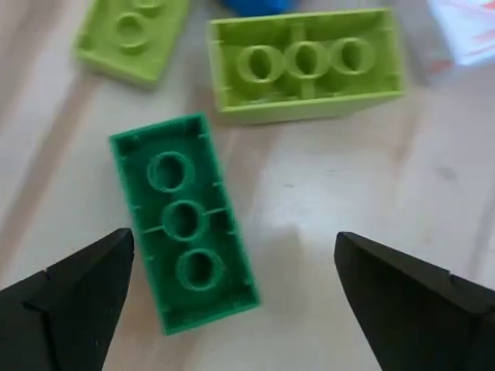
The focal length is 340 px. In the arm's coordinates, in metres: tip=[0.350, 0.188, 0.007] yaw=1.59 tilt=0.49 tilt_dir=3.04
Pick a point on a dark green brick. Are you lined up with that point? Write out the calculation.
Dark green brick: at (184, 222)
Where the gripper would land: (237, 243)
Error right in the image ≈ -0.018 m
Error up in the image ≈ 0.006 m
Image right, in the arm's axes = (cos(yaw), sin(yaw)) = (cos(1.59), sin(1.59)) = (-0.019, 1.000)
Image up, in the arm's axes = (-sin(yaw), cos(yaw)) = (-1.000, -0.019)
Move = error right · image right + error up · image up = -0.018 · (-0.019, 1.000) + 0.006 · (-1.000, -0.019) = (-0.006, -0.018) m
Goal = tip + move = (0.350, 0.188) + (-0.006, -0.018) = (0.344, 0.170) m
Length of the move = √((-0.006)² + (-0.018)²) = 0.019 m
Lined up (within 0.02 m)? 0.019 < 0.02, so yes
